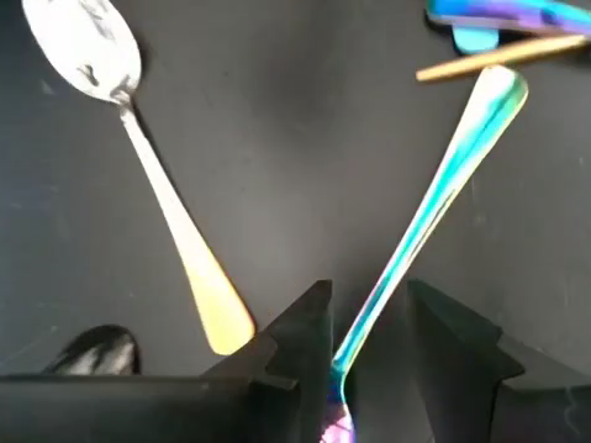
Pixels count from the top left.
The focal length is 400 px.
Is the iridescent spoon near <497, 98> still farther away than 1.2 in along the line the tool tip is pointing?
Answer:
Yes
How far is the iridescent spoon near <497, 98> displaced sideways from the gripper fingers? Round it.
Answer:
Right: 2 in
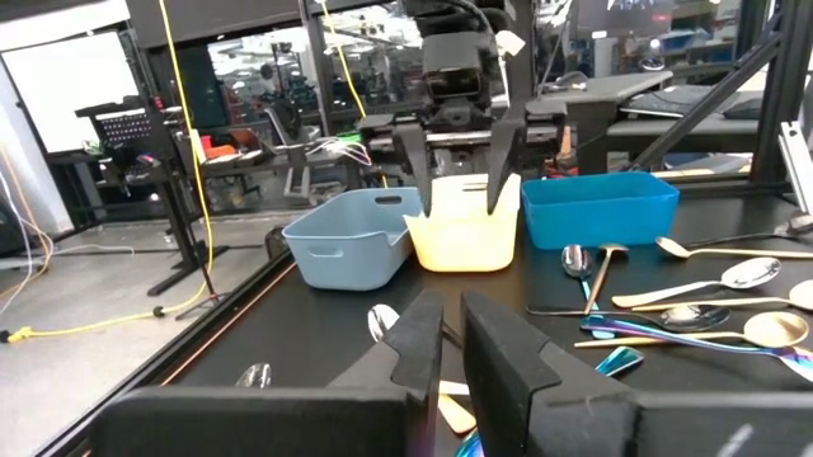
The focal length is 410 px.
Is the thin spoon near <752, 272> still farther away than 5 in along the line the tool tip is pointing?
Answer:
Yes
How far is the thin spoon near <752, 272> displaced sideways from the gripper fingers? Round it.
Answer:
Right: 13 in
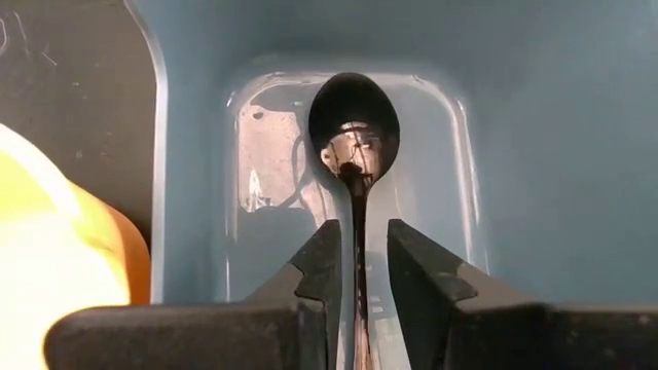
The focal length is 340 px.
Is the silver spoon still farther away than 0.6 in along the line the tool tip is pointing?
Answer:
Yes
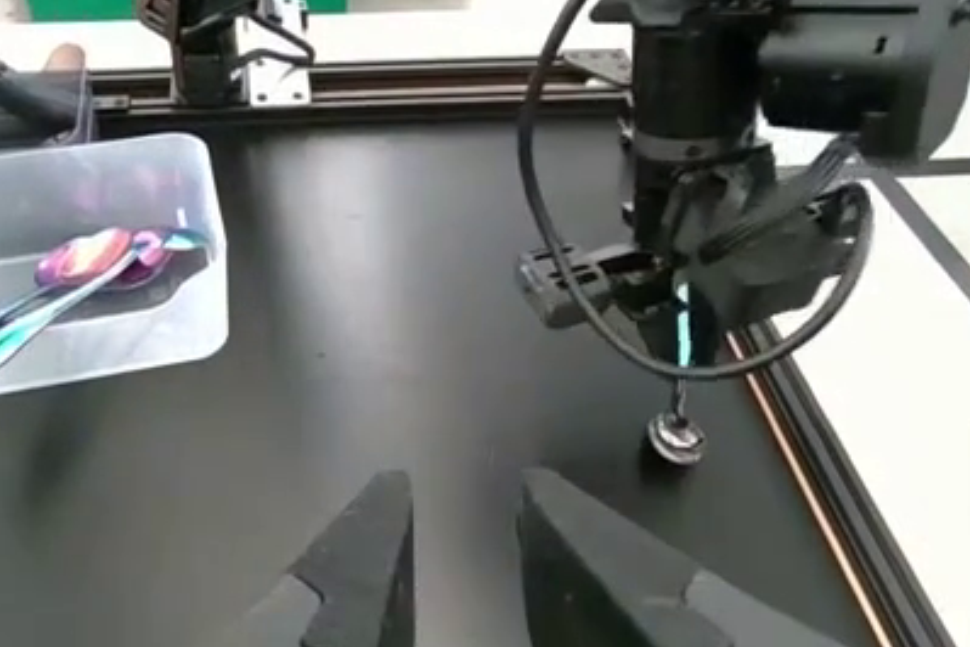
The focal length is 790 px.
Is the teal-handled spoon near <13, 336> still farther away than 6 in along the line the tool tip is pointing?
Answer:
Yes
